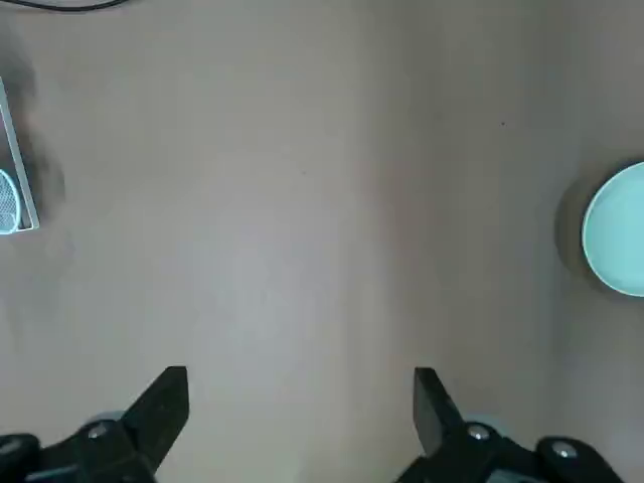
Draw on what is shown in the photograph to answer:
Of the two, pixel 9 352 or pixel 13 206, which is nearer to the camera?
pixel 13 206

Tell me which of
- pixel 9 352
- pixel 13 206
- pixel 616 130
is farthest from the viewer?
pixel 9 352

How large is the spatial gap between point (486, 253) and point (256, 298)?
1.177ft

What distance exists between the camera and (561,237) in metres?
0.58

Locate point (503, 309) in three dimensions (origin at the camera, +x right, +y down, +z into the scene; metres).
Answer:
(0.278, 0.096, 0.601)

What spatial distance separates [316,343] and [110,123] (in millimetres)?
455

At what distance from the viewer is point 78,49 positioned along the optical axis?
1.835 ft

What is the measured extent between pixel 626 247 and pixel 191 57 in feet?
2.28

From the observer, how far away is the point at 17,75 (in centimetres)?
56.6

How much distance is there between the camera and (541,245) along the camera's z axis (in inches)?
23.12

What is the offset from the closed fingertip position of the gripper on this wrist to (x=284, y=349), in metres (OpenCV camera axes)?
(-0.054, 0.111, 0.461)

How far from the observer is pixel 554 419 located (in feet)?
2.05

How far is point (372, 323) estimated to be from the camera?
1.995 feet

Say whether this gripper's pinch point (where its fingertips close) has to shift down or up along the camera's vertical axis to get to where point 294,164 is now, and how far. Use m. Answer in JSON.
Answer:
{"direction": "up", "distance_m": 0.172}

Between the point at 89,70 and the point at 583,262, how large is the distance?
31.06 inches

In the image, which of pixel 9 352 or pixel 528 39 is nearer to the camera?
pixel 528 39

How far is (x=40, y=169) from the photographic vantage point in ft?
1.92

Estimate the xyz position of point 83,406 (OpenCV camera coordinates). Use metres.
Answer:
(-0.396, 0.262, 0.637)

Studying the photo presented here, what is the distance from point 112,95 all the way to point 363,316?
0.50 m

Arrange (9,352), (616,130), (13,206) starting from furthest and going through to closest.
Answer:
(9,352)
(616,130)
(13,206)

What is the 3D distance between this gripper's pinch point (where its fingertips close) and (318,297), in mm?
449

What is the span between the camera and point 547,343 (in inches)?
23.93

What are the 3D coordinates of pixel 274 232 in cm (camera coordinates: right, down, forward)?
(-7.5, -2.1, 59.1)

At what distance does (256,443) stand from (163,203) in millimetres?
414

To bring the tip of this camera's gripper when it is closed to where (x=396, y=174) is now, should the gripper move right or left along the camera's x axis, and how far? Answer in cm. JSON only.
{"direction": "right", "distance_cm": 11.6}

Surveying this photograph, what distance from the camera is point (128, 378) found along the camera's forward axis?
629mm
